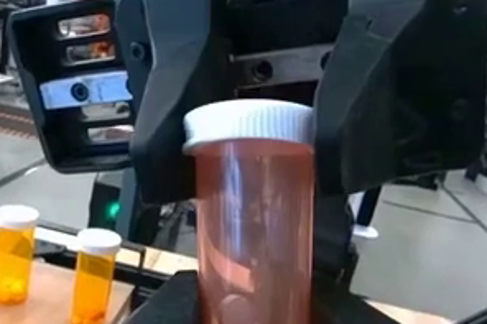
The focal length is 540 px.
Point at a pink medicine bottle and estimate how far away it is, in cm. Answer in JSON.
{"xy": [249, 135], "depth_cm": 9.6}
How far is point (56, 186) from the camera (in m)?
3.480
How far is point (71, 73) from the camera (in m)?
0.185
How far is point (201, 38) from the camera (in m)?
0.136
